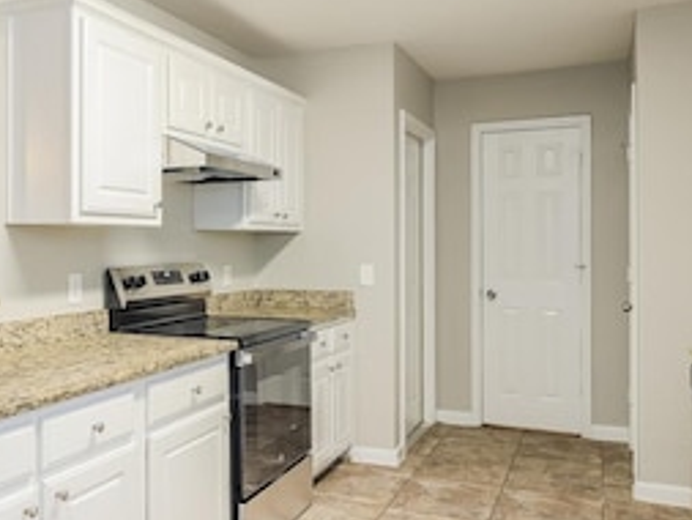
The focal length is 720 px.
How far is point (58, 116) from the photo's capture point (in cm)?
243

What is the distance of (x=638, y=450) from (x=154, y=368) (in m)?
2.64

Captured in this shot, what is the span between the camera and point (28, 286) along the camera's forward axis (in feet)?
8.68

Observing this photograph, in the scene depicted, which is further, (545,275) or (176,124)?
(545,275)

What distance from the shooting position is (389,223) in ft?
13.9

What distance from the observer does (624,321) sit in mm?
4959

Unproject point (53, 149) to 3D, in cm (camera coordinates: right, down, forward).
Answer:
(-107, -40, 246)

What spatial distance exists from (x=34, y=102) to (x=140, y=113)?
438mm

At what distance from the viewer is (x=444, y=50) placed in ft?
14.7

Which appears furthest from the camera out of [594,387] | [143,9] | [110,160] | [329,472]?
[594,387]

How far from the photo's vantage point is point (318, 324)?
12.8 ft

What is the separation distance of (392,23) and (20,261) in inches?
91.4

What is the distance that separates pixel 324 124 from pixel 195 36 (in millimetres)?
957

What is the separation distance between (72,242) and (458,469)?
2576 millimetres

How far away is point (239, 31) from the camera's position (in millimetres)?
3889

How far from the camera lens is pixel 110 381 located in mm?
2086

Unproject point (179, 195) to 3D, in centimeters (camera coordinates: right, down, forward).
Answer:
(-93, -35, 379)

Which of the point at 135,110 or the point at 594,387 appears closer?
the point at 135,110

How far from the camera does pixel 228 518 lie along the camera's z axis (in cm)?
286

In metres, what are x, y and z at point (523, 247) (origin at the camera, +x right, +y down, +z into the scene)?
(1.16, -0.10, 5.18)

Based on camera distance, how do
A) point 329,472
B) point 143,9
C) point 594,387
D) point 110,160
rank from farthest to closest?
point 594,387 → point 329,472 → point 143,9 → point 110,160

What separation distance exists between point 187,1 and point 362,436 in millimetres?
2634
